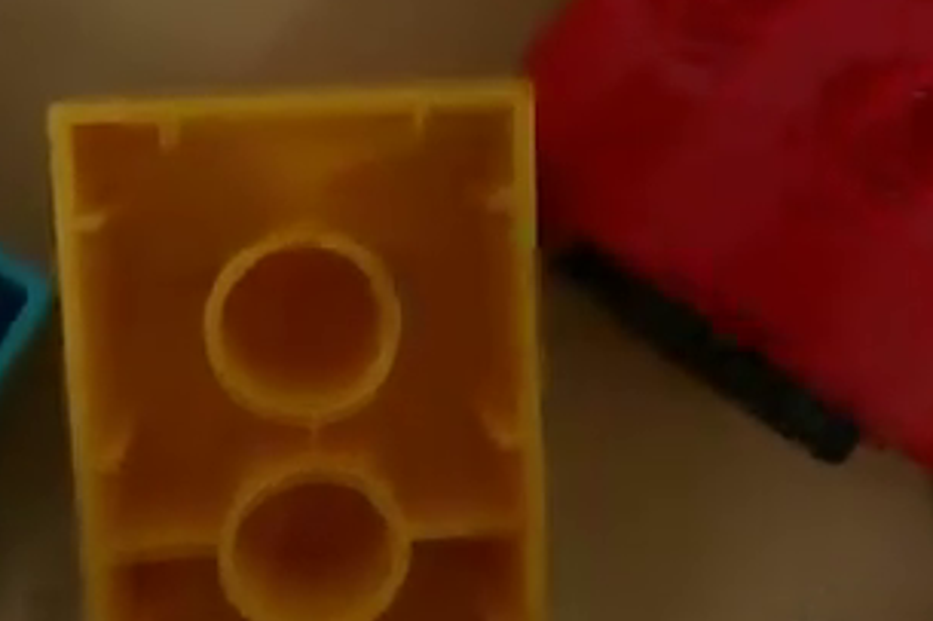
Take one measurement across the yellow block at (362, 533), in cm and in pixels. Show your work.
Actual size: about 3.2 cm
Edge pixels: (85, 547), (543, 525)
Size in pixels = sqrt((543 - 85)^2 + (547 - 525)^2) = 459 px
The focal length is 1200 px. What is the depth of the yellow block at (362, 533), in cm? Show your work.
Depth = focal length * actual size / size in pixels = 1200 * 3.2 / 459 = 8.4 cm
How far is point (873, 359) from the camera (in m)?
0.081
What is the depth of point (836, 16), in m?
0.083
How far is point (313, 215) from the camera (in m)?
0.086
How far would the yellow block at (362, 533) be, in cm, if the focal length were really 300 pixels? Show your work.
Depth = focal length * actual size / size in pixels = 300 * 3.2 / 459 = 2.1 cm
